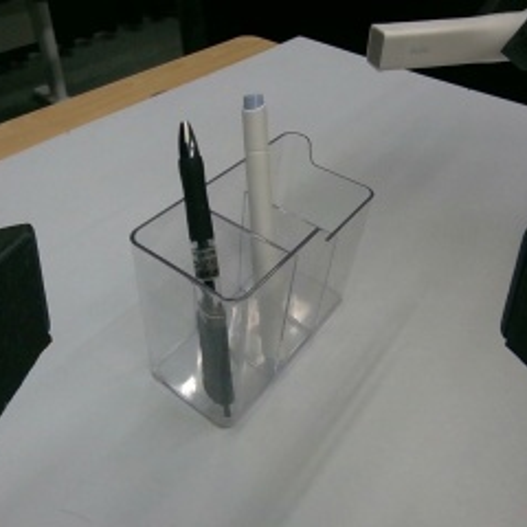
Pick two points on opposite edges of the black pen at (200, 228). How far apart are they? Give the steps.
Physical size ≈ 13.2 cm
Edges: (189, 125), (220, 402)
Size in pixels = √((220 − 189)² + (402 − 125)²) = 279 px
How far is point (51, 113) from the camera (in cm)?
53.3
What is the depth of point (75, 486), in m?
0.23
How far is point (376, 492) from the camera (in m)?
0.23
